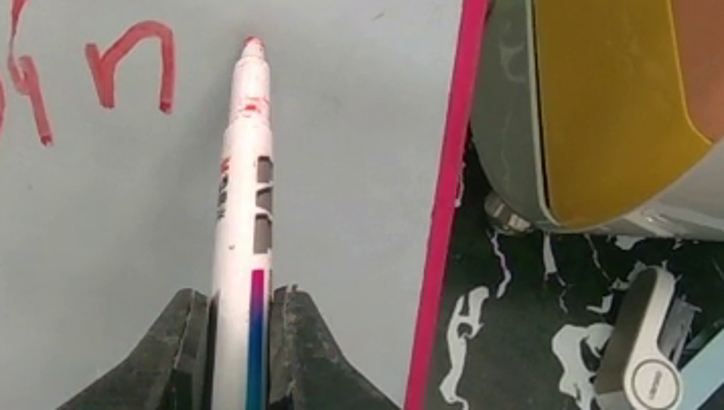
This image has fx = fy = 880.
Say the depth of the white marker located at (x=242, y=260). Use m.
0.142
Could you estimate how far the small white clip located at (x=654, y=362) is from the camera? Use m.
0.366
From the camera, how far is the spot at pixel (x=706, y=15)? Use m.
0.224
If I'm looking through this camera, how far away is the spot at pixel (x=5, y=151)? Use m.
0.193
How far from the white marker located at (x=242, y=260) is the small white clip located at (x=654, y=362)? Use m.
0.268
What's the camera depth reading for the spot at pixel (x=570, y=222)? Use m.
0.293
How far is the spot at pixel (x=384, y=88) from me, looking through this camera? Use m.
0.221
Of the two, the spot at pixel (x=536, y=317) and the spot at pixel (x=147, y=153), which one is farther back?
spot at pixel (x=536, y=317)
